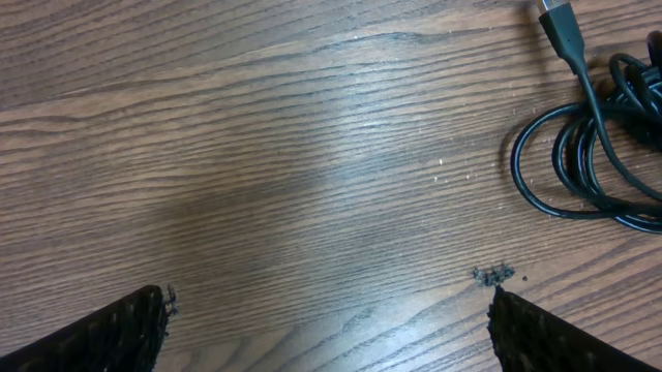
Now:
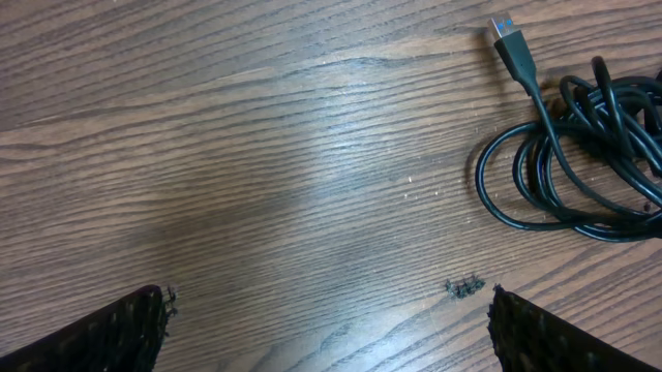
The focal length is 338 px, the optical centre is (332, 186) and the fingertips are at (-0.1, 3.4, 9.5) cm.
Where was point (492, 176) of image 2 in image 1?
[528, 160]
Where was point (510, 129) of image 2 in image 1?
[550, 111]
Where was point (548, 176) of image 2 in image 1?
[589, 162]
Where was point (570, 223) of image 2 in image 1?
[610, 213]
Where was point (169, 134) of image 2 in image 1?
[196, 109]
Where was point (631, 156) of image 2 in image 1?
out of view
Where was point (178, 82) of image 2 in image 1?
[206, 55]
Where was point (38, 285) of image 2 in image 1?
[70, 256]
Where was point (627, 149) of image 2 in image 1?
out of view
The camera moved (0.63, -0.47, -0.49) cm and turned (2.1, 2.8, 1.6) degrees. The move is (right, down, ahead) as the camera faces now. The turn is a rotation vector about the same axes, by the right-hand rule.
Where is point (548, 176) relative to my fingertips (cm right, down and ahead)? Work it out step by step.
Match in image 1: (589, 162)
Lens distortion: small
Without the rotation = (589, 162) rotated by (-2.1, -2.8, -1.6) degrees = (563, 168)
Shift in x = 563 - 548 = 15 px
Pixels from centre = 563 - 332 = 231 px
Depth = (focal length * move right - pixels from centre * move ahead) / shift = (338 * 0.63 - 231 * (-0.49)) / 15 = (212.94 - (-113.19)) / 15 = 326.13 / 15 = 21.7 cm
Right of the camera: about 14.1 cm
Down from the camera: about -0.7 cm
Offset = (right, down, depth) - fingertips = (14.1, -0.7, 21.7) - (-0.1, 3.4, 9.5) = (14.2, -4.1, 12.2) cm
Between the fingers? no
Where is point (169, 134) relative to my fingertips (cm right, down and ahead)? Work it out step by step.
Match in image 1: (196, 109)
Lens distortion: small
Without the rotation = (196, 109) rotated by (-2.1, -2.8, -1.6) degrees = (176, 125)
Shift in y = 125 - 134 = -9 px, too small to triangulate
Depth: about 19.0 cm
Right of the camera = (x - centre x) * depth / focal length = (169 - 332) * 19.0 / 338 = -9.2 cm
Down from the camera = (y - centre y) * depth / focal length = (134 - 186) * 19.0 / 338 = -2.9 cm
Offset = (right, down, depth) - fingertips = (-9.2, -2.9, 19.0) - (-0.1, 3.4, 9.5) = (-9.1, -6.3, 9.5) cm
Between the fingers? no
